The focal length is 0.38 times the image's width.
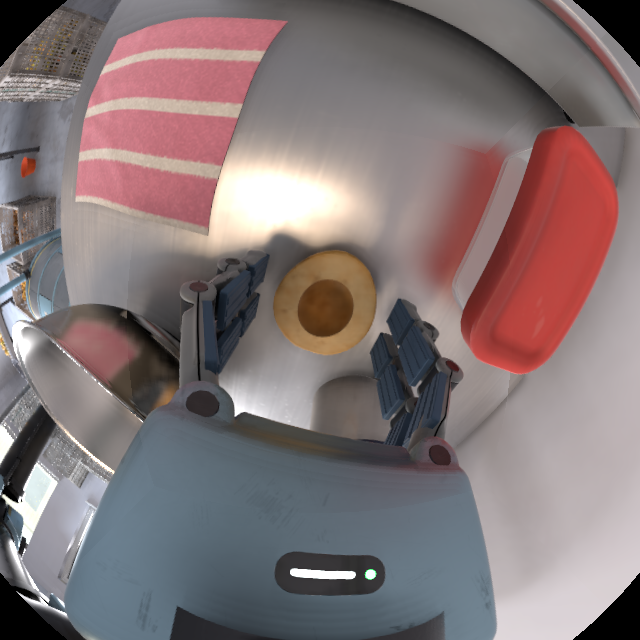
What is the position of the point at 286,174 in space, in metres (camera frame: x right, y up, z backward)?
(-0.023, 0.100, -0.147)

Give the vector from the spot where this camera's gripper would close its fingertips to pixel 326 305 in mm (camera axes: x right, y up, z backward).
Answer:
(3, 9, -24)

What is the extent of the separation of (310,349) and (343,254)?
71mm

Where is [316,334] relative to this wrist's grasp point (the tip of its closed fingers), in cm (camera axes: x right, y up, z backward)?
(-0.4, -1.1, -2.0)

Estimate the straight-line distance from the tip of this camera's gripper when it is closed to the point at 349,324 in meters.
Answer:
0.022

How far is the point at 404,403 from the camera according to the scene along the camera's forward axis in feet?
0.402

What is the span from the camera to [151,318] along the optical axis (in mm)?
214

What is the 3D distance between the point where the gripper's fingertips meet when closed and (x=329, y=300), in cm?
2.6

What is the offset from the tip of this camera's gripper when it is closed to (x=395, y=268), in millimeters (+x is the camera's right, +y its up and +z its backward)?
(55, 37, -27)

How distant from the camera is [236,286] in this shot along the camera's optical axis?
0.328 feet

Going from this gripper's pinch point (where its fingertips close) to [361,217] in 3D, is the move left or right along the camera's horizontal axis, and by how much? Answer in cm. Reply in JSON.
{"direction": "right", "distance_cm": 2.7}

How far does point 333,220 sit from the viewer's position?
162 millimetres

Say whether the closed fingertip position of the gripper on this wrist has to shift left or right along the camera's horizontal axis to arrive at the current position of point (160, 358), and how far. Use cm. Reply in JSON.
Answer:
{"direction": "left", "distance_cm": 10.8}

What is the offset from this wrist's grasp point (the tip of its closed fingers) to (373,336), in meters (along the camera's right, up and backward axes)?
(0.044, -0.016, -0.058)

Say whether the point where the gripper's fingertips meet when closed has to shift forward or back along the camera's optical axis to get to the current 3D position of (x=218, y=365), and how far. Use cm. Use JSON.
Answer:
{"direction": "back", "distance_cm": 8.5}

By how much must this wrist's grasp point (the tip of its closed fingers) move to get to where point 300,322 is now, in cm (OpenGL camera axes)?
(-1.5, -0.3, -1.5)

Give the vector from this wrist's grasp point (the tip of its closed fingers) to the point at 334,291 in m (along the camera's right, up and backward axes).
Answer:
(0.008, 0.018, -0.017)

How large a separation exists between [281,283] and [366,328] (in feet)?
0.206

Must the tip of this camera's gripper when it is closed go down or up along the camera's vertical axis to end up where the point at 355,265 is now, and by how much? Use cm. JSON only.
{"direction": "up", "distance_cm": 3.1}

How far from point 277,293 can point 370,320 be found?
2.46 inches
